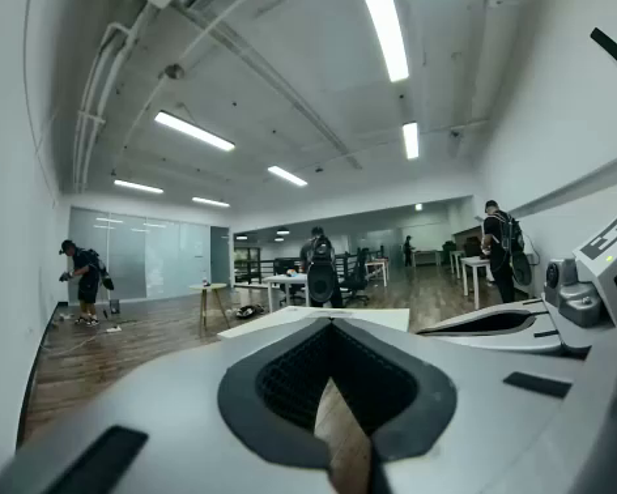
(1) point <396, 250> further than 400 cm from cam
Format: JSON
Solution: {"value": true}
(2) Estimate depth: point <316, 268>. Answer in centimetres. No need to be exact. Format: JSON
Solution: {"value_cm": 223}
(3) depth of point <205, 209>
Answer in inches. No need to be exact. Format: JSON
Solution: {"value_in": 241}
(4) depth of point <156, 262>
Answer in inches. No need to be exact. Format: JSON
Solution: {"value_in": 192}
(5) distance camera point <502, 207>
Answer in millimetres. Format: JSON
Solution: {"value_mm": 2420}
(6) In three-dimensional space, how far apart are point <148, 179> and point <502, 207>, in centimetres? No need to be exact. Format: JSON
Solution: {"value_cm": 819}
